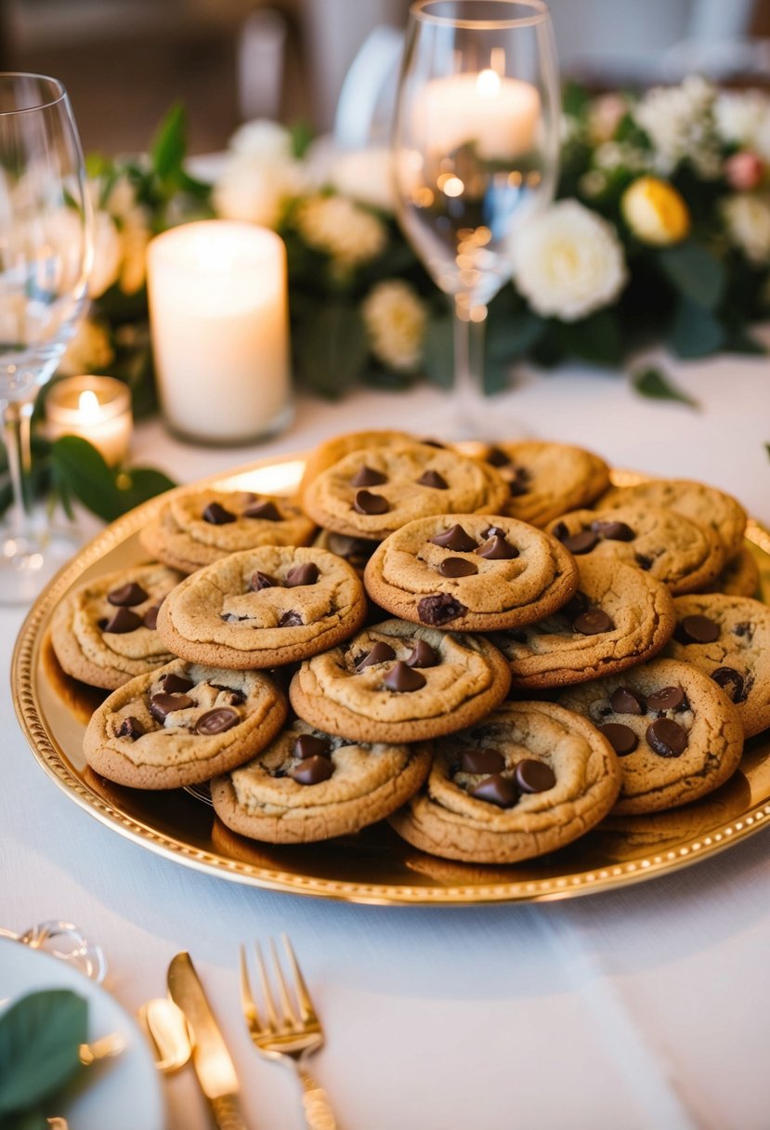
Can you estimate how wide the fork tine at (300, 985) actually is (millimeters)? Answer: Something like 3 mm.
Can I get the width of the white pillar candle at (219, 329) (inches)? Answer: Close to 2.6 in.
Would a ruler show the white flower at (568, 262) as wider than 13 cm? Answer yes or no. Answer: No.
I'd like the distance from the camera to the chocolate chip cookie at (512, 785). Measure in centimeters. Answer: About 59.4 cm from the camera.
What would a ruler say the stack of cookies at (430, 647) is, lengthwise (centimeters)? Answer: Around 25.5 cm, longest side.
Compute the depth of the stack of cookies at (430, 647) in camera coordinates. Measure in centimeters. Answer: Around 62.7 cm.
